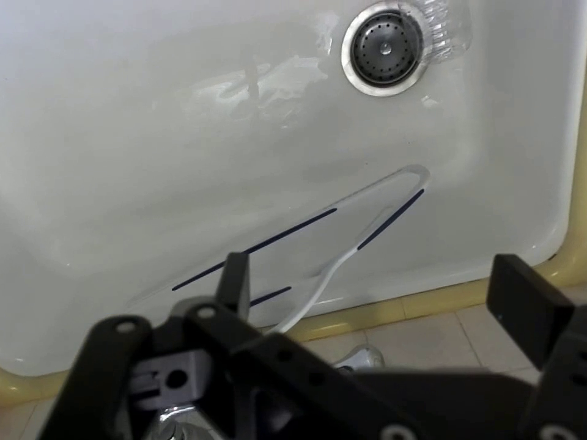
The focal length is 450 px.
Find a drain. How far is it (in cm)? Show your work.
Pixel: (386, 44)
Opposite edges: (351, 49), (421, 49)
Span in the image = 421 - 351 = 70 px
True span ≈ 8.5 cm
Distance = focal length × true span / span in the image = 450 × 8.5 / 70 = 54.6 cm
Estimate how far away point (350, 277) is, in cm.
56.1
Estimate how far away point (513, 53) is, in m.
0.48
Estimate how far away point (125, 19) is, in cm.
51.0
